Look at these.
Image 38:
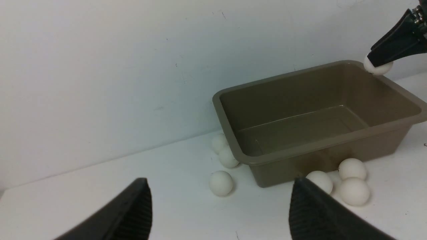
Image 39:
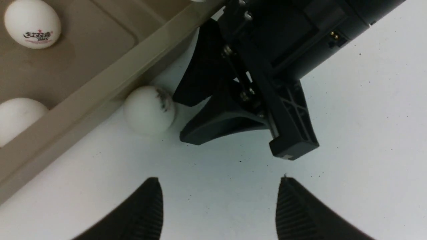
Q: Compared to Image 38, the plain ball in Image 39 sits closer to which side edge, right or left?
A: left
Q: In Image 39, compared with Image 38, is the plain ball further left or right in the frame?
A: left
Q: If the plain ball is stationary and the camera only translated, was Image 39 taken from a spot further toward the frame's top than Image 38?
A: no
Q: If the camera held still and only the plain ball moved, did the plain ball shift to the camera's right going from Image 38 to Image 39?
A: no
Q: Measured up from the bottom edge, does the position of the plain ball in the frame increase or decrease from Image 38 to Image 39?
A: increase
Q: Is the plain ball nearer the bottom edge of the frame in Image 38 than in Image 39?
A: yes
